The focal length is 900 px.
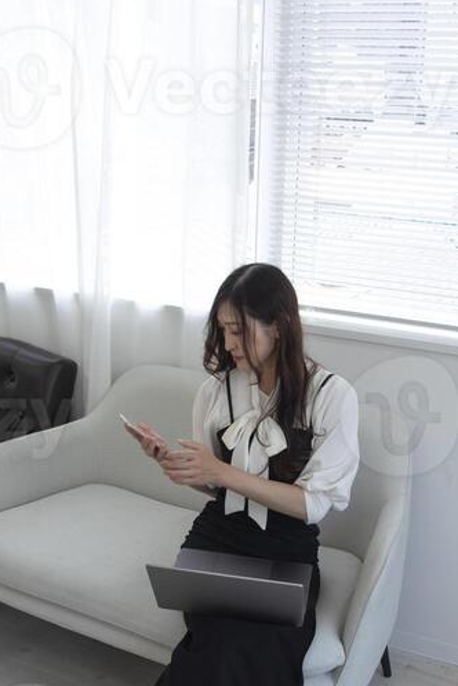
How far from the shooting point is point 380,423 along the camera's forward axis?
2.53m

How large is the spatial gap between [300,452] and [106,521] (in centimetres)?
76

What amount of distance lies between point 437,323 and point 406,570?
764 mm

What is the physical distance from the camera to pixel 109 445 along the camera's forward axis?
2937 millimetres

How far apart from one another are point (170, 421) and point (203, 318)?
0.35m

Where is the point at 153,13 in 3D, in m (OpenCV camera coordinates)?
(-0.22, -0.98, 2.84)

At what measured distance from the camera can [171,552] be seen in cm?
247

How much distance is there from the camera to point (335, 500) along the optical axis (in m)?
2.16

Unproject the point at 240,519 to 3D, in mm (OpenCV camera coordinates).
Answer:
(29, 438, 2205)

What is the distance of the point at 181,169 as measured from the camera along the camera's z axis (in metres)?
2.86

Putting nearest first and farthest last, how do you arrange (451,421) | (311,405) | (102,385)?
1. (311,405)
2. (451,421)
3. (102,385)

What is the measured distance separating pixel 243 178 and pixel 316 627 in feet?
4.44

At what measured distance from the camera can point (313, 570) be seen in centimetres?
218

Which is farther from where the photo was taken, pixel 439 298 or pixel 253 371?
pixel 439 298

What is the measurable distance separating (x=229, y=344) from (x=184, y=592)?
1.97 ft

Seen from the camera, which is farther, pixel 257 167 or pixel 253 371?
pixel 257 167

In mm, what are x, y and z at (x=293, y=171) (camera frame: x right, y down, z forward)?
(198, -515, 2808)

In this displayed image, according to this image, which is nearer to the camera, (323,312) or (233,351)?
(233,351)

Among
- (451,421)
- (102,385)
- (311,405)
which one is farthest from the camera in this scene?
(102,385)

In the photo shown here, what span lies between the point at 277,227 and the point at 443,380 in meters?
0.72

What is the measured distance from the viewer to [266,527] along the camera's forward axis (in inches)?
85.9

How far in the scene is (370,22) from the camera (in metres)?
2.62

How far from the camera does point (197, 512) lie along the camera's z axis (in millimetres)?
2763
